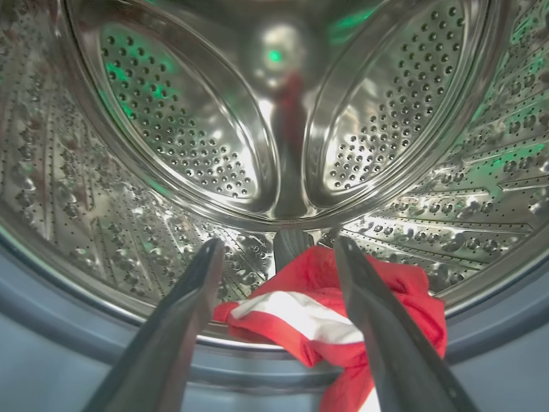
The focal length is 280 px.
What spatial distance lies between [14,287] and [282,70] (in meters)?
0.327

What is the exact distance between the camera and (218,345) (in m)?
0.164

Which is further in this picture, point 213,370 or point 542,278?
point 213,370

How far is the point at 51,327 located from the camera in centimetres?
14.3

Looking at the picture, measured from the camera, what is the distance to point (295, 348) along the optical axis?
0.448 ft

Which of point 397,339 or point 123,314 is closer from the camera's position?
point 397,339

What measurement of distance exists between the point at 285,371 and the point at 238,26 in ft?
1.139

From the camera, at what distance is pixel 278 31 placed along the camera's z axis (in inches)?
12.72

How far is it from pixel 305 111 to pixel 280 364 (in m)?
0.301

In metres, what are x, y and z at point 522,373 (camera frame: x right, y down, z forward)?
(0.107, 0.072, 0.108)

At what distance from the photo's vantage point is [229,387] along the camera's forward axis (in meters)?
0.155

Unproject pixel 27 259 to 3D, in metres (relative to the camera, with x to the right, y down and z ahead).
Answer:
(-0.142, 0.031, 0.155)

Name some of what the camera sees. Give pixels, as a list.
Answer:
- steel drum (180, 131)

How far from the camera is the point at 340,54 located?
336mm

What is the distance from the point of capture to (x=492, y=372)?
0.382ft

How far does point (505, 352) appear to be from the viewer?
0.116 metres

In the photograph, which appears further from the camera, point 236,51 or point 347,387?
point 236,51
